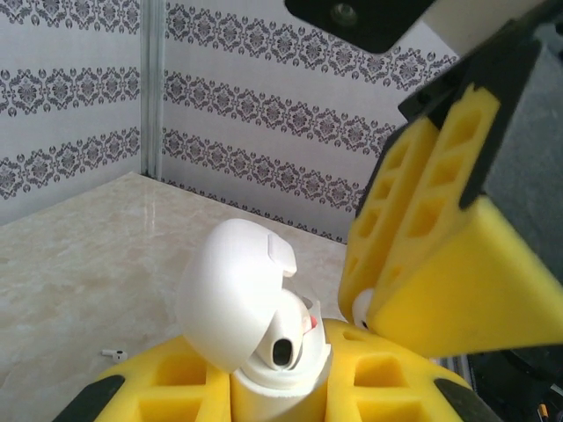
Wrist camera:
How far away does pixel <224, 390> sit from the point where this was shot?
Options: 12 cm | 6 cm
Answer: 6 cm
Which object has the greater depth, pixel <214, 138> or pixel <526, 33>?
Options: pixel <214, 138> | pixel <526, 33>
Answer: pixel <214, 138>
Measure how far pixel <294, 163> and pixel <526, 33> are from each other.
Options: 31 cm | 69 cm | 102 cm | 46 cm
Answer: 69 cm
what is distance between pixel <121, 149> and pixel <339, 183>
Options: 82 cm | 135 cm | 30 cm | 50 cm
Answer: 50 cm
Which object has the greater depth, pixel <121, 149> or pixel <91, 32>?
Options: pixel <121, 149> | pixel <91, 32>
Answer: pixel <121, 149>
Work out how far pixel <339, 183> is from the camera's viewpoint.
Options: 134 cm | 74 cm
Answer: 74 cm
i need the depth for pixel <294, 163>
Options: 150 cm | 586 cm | 76 cm | 296 cm
Answer: 76 cm
